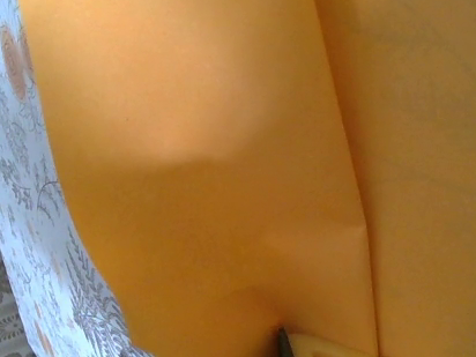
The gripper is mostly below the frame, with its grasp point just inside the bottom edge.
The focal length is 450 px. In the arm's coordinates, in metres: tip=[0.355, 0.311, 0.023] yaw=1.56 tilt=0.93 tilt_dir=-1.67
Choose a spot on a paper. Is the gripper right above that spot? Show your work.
Paper: pixel (201, 151)
Going straight down, the gripper lands at: (292, 336)
Gap right in the picture ≈ 0.001 m
Gap up in the picture ≈ 0.047 m
Picture right, in the arm's axes = (cos(yaw), sin(yaw)) = (cos(1.56), sin(1.56)) = (0.011, 1.000)
Picture up, in the arm's axes = (-sin(yaw), cos(yaw)) = (-1.000, 0.011)
Move = gap right · picture right + gap up · picture up = 0.001 · (0.011, 1.000) + 0.047 · (-1.000, 0.011) = (-0.047, 0.002) m
New position = tip + move = (0.355, 0.311) + (-0.047, 0.002) = (0.308, 0.313) m
Distance to move = √((-0.047)² + 0.002²) = 0.047 m
Lined up (within 0.02 m)? 0.047 ≥ 0.02, so no
